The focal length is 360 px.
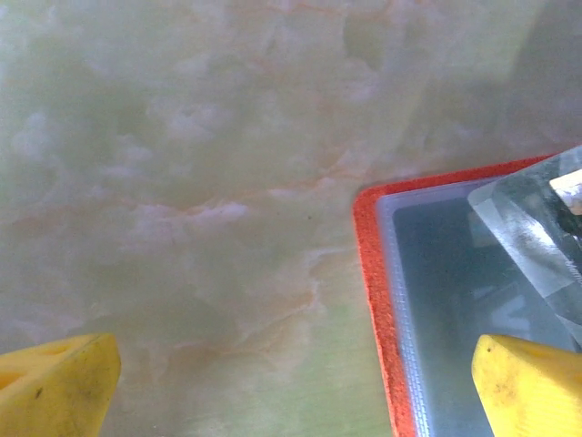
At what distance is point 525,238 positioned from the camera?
103mm

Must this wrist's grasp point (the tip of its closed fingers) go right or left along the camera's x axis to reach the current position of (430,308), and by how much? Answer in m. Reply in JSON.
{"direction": "right", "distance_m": 0.041}

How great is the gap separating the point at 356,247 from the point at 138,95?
85 mm

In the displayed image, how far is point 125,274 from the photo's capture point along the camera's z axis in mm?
111

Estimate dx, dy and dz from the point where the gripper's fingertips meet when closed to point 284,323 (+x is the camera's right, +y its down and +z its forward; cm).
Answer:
(-0.3, 0.3, 1.7)

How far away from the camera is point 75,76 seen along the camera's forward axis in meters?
0.114

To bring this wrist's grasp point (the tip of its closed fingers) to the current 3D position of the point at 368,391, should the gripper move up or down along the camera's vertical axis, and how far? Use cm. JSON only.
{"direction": "down", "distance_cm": 2.5}

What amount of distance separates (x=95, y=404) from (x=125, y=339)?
0.026 m

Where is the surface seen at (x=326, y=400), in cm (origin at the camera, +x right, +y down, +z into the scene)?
(1.1, 5.7, 11.2)

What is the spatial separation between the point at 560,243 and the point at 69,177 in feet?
0.490

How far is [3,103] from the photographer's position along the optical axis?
0.113 m

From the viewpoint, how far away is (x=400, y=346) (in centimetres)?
11.0

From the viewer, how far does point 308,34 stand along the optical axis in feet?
0.388

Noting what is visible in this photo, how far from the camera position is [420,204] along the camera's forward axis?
0.112m

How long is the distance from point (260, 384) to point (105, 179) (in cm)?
8.1

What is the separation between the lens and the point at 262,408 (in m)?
0.111

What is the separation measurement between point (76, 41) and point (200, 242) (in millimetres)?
77

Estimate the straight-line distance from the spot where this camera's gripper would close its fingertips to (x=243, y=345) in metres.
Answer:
0.025

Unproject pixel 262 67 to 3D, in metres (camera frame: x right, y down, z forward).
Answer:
(-0.009, -0.049, 0.117)

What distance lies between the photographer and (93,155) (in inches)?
4.44

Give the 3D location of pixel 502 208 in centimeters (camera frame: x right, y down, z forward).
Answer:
(6.2, -0.3, 10.5)

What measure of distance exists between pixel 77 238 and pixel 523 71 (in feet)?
0.515
